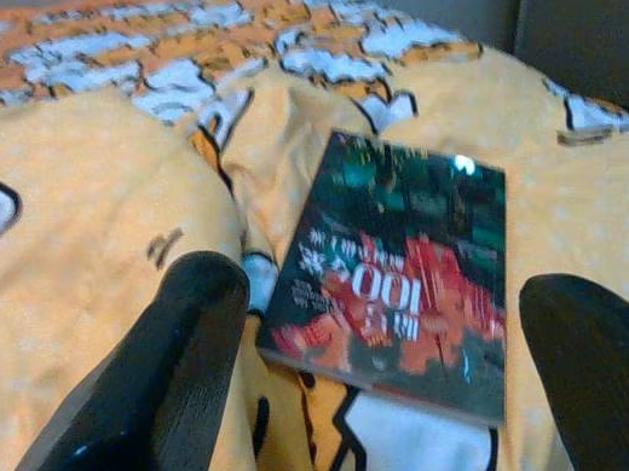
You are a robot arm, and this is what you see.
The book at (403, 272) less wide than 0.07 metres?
no
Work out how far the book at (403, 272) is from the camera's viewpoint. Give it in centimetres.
31.1 centimetres
